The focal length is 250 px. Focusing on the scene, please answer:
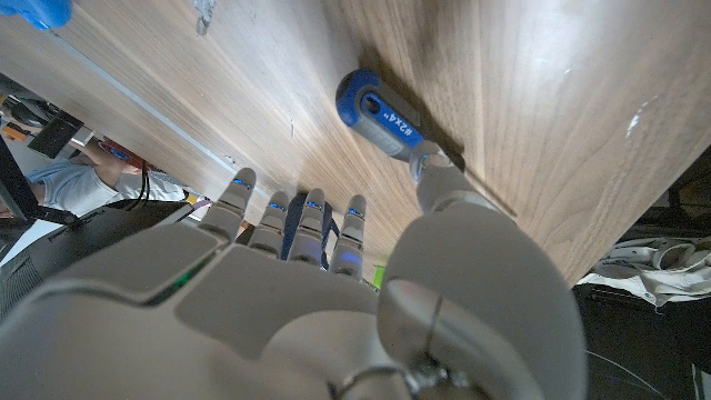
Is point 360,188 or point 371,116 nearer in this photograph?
point 371,116

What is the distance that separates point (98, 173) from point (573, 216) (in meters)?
1.67

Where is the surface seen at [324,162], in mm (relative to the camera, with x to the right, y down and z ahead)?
(-29, -45, 278)

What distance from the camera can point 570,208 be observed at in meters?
0.21

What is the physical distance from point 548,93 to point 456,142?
0.200 feet

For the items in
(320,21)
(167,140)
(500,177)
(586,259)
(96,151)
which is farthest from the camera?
(96,151)

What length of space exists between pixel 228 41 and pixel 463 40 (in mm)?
156

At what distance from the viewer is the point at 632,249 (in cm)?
87.3

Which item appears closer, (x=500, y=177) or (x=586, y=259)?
(x=500, y=177)

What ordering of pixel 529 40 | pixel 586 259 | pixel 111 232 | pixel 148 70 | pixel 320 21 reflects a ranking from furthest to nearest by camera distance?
pixel 111 232 > pixel 586 259 > pixel 148 70 > pixel 320 21 > pixel 529 40

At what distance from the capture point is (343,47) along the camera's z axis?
0.15 m

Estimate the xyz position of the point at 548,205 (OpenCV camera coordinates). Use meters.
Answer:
(0.173, -0.001, 0.216)

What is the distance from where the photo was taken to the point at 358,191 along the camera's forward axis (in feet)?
1.03

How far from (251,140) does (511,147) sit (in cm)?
25.9

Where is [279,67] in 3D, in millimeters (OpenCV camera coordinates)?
(-52, -94, 180)

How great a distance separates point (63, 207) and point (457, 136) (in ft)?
5.47

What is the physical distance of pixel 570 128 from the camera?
0.487 feet

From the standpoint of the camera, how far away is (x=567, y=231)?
0.793 ft

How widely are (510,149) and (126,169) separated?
1.57 m

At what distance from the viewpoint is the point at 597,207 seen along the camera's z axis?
198 millimetres

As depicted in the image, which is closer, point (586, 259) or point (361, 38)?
point (361, 38)

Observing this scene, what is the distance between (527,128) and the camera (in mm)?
158

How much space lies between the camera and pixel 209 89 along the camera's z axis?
0.23m
